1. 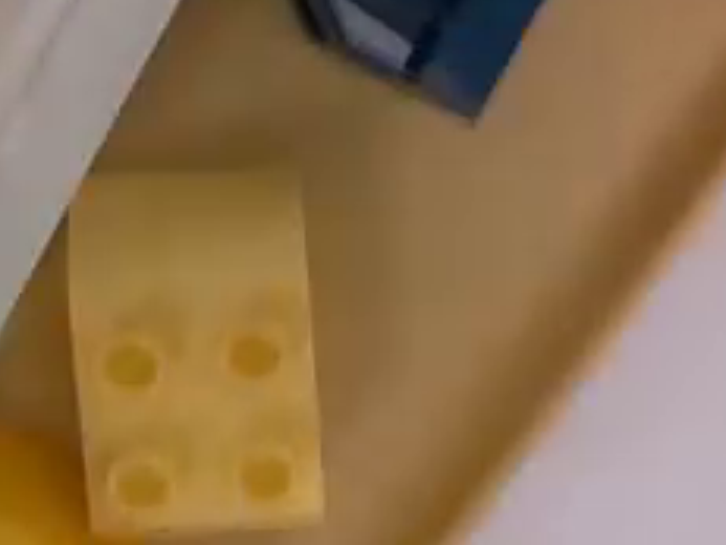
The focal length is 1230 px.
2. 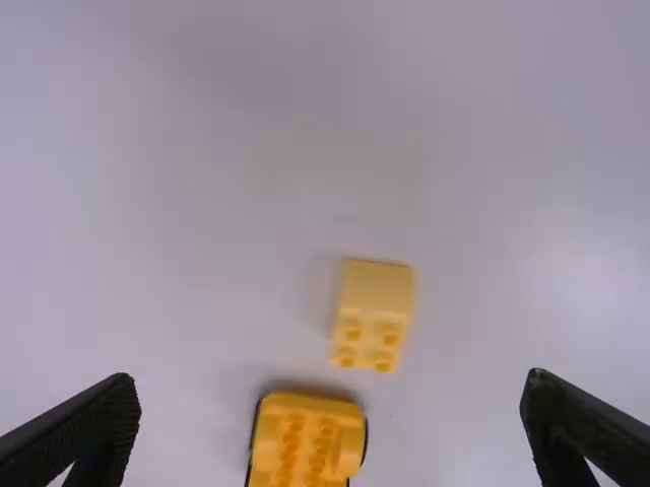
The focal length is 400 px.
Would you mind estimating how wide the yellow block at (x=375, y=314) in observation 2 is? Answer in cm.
About 3.2 cm.
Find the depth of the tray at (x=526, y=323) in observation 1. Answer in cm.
About 18.5 cm.
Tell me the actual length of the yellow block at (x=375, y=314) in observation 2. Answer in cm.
About 4.9 cm.
